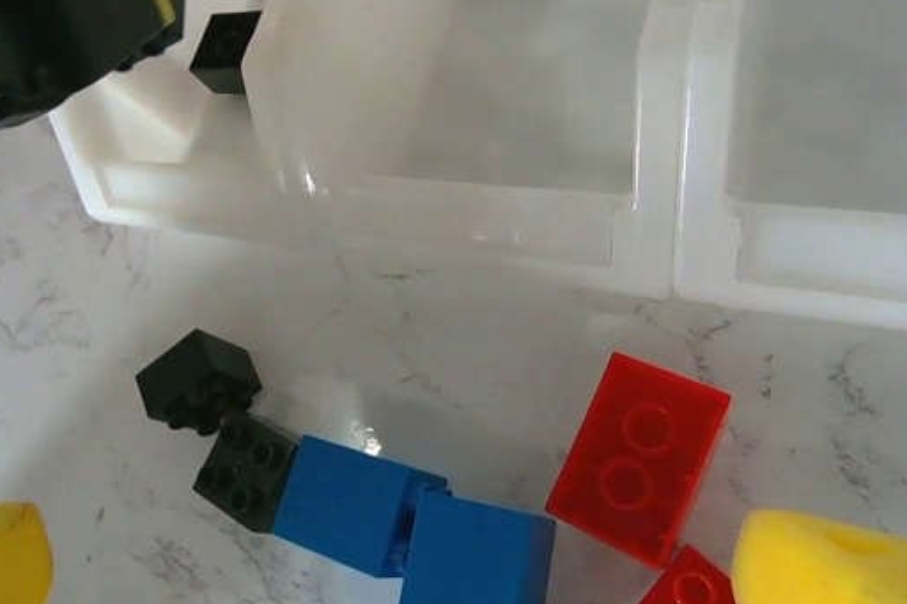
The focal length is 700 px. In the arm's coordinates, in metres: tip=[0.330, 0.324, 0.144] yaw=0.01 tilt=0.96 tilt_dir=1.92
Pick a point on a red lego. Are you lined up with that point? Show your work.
Red lego: at (626, 486)
Where the gripper would land if it went straight down: (588, 579)
Error right in the picture: about 0.017 m
Error up in the picture: about 0.021 m
Picture right, in the arm's axes = (cos(yaw), sin(yaw)) = (cos(0.01), sin(0.01)) = (1.000, 0.010)
Picture up, in the arm's axes = (-sin(yaw), cos(yaw)) = (-0.010, 1.000)
Move = error right * picture right + error up * picture up = 0.017 * (1.000, 0.010) + 0.021 * (-0.010, 1.000) = (0.017, 0.021) m
Goal = tip + move = (0.330, 0.324) + (0.017, 0.021) = (0.347, 0.345) m
Distance to move = sqrt(0.017^2 + 0.021^2) = 0.027 m
Lined up (within 0.02 m)? 0.027 >= 0.02, so no
